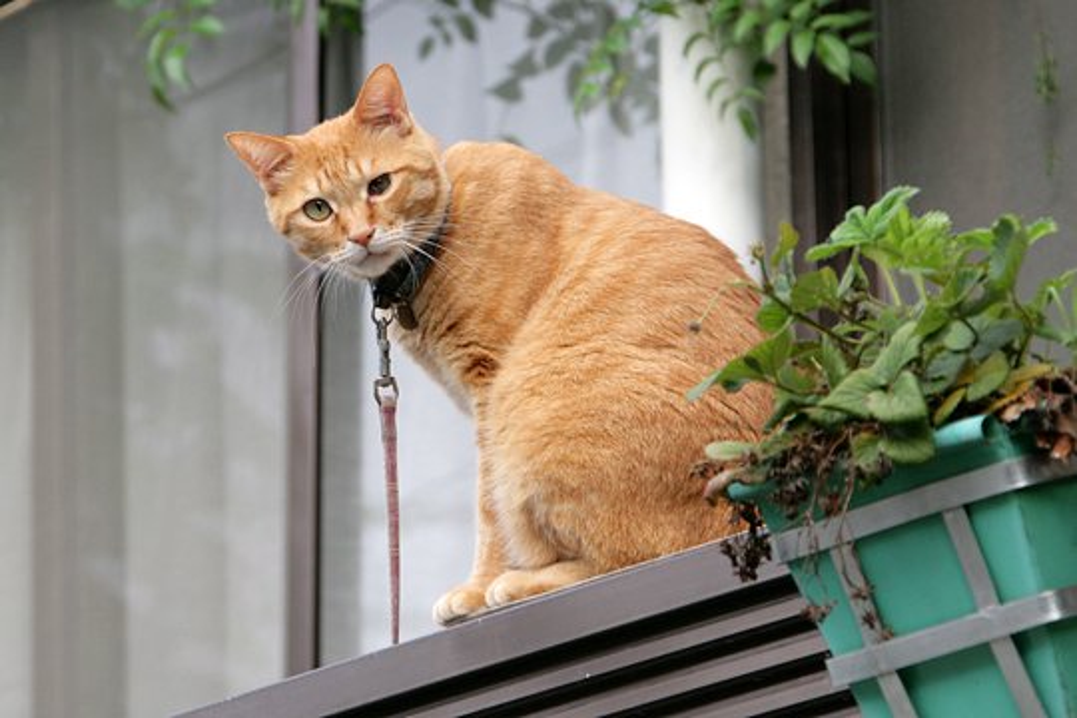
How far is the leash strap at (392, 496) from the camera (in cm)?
267.6
